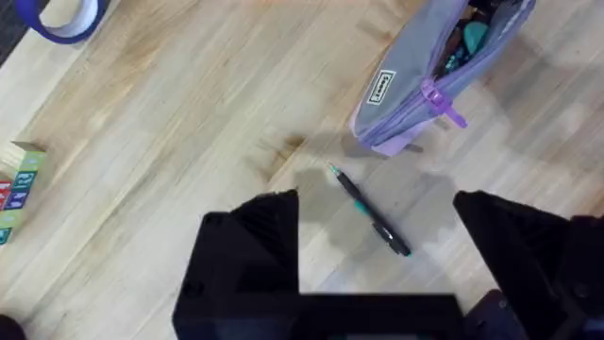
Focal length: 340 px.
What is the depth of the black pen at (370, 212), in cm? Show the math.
True size ≈ 14.0 cm
Edge pixels: (331, 167), (407, 255)
Size in pixels = √((407 - 331)² + (255 - 167)²) = 116 px
Depth = focal length · true size / size in pixels = 340 · 14.0 / 116 = 41.0 cm
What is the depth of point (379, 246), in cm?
42.8
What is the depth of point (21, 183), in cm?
47.8
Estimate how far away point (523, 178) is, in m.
0.404
